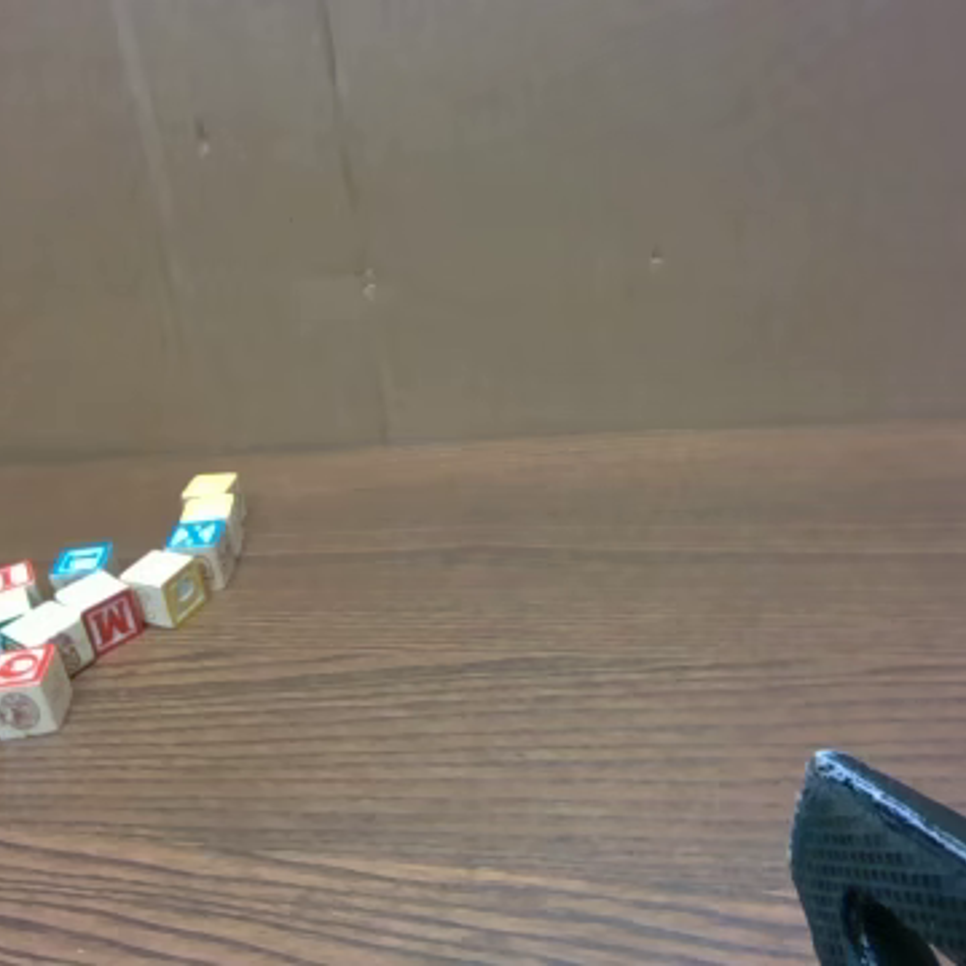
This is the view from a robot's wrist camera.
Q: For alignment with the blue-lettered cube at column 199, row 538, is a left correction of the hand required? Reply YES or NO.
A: YES.
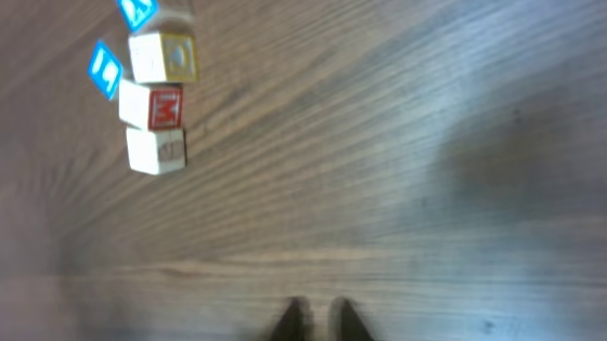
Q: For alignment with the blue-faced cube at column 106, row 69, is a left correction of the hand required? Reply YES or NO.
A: YES.
